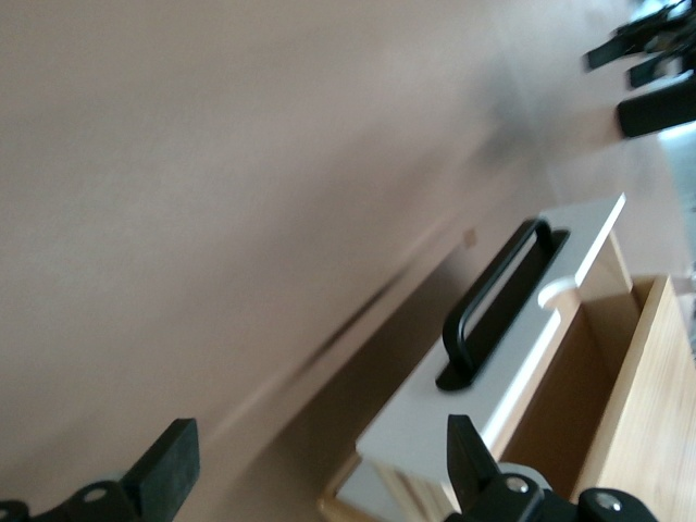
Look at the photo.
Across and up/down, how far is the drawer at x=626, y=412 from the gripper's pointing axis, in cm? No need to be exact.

right: 22; down: 6

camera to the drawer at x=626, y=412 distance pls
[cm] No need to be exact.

31

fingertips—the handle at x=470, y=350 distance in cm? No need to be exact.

15

